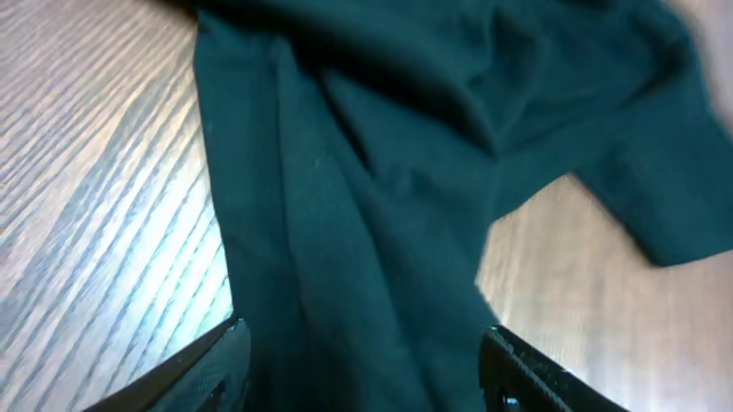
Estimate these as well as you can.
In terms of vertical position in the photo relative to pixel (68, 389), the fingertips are further up.
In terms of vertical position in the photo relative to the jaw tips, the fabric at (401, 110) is further up.
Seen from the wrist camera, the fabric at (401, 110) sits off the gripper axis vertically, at 28 millimetres up.
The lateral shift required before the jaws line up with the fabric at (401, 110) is 20 millimetres to the right.
